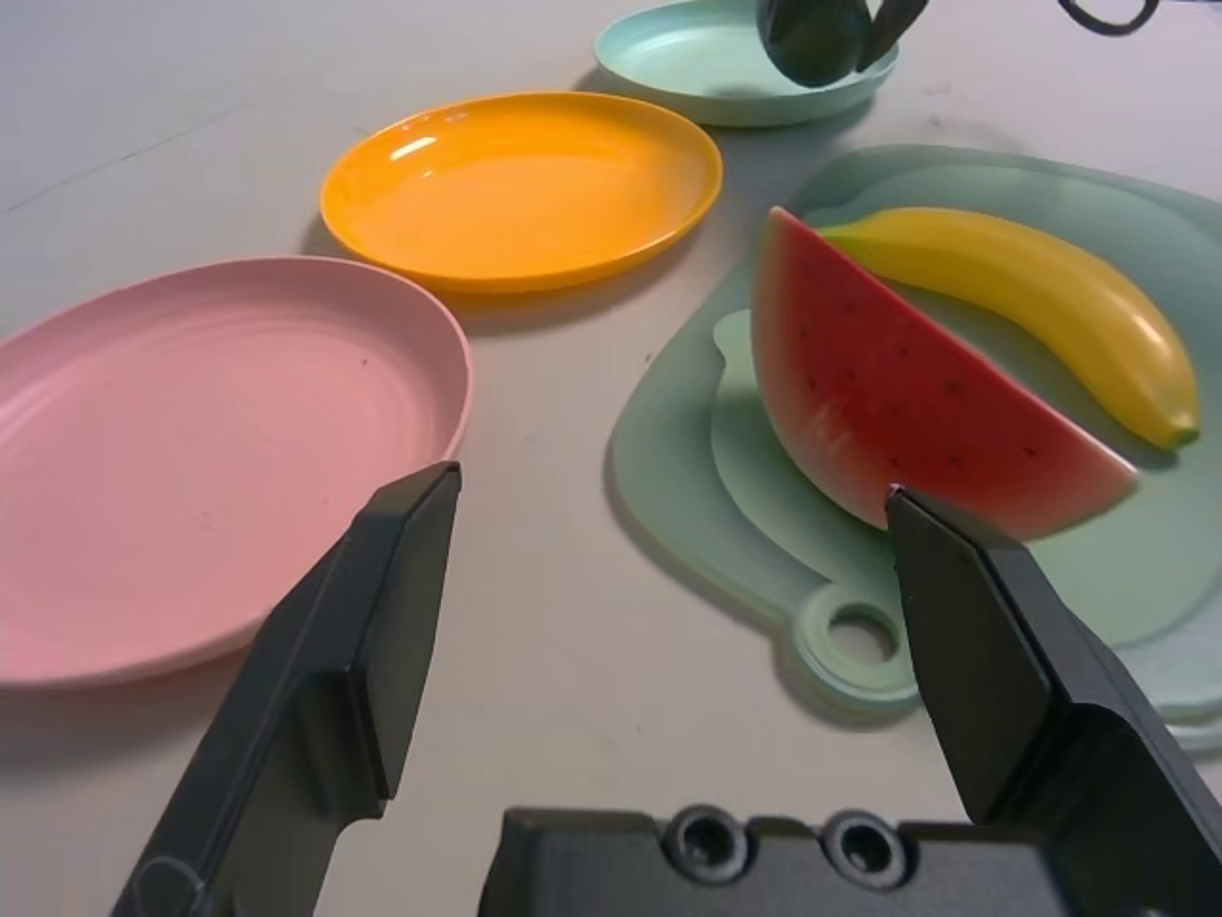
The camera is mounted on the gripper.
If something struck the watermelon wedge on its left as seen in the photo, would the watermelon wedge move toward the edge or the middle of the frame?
The edge
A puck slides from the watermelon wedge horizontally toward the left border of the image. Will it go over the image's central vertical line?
Yes
